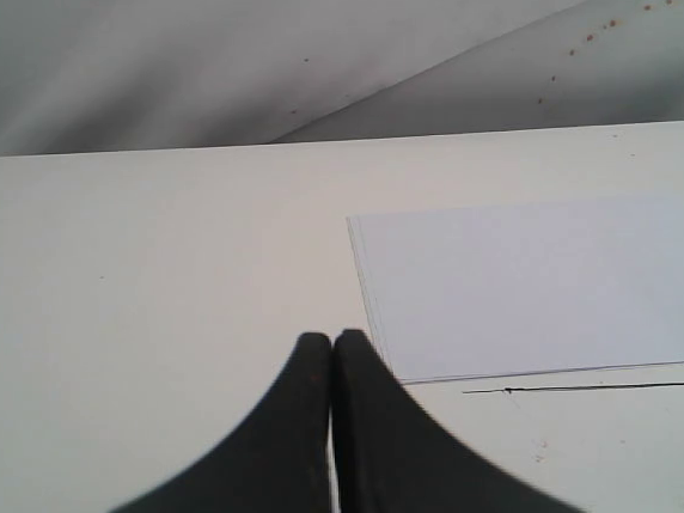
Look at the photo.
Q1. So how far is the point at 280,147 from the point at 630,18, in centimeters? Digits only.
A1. 48.8

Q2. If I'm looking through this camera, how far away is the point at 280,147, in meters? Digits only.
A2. 0.674

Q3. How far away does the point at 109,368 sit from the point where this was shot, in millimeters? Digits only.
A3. 386

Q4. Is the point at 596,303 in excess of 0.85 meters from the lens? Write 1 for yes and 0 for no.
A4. 0

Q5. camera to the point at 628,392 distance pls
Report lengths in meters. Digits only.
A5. 0.364

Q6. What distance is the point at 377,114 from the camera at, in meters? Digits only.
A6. 0.810

